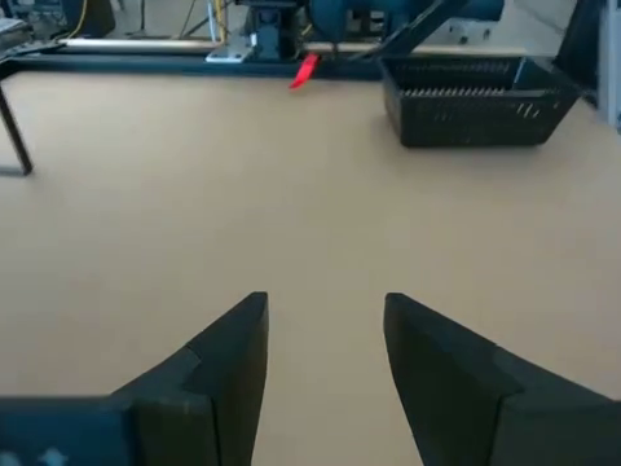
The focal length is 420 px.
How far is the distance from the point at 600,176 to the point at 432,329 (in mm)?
361

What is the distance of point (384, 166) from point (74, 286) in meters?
0.260

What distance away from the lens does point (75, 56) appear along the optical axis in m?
0.580

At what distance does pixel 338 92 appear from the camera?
51.2 centimetres

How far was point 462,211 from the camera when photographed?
0.318 metres

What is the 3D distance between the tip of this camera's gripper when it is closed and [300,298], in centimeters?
13.9

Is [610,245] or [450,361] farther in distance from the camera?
[610,245]

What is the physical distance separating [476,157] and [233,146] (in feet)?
0.733

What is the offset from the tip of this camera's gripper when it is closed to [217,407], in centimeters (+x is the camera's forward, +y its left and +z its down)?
(-5.2, 1.8, 0.4)

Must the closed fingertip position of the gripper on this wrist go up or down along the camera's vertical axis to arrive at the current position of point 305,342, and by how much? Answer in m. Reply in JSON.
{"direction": "down", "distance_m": 0.038}

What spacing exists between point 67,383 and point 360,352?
147 mm

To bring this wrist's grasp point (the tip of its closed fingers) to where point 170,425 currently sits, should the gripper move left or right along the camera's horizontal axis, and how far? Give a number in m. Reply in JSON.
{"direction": "left", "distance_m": 0.019}

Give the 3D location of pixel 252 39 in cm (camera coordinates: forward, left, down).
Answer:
(54.3, 7.6, -25.2)

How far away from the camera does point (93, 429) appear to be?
0.034m

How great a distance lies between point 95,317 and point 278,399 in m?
0.117

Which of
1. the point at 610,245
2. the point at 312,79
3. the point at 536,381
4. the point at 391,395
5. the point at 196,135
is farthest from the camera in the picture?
the point at 312,79

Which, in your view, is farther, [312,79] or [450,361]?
[312,79]

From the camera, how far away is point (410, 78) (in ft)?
1.522

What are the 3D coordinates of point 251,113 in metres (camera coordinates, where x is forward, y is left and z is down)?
(0.459, 0.065, -0.131)

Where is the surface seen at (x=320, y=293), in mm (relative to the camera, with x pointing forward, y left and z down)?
(251, -5, 36)

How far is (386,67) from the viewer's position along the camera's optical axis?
1.377ft

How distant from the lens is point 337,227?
0.988ft

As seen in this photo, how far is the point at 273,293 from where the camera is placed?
0.250 meters

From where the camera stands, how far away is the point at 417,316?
90 millimetres

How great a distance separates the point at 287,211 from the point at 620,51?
396 mm

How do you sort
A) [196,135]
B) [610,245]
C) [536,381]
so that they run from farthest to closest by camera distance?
1. [196,135]
2. [610,245]
3. [536,381]

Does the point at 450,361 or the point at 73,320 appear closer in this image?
the point at 450,361
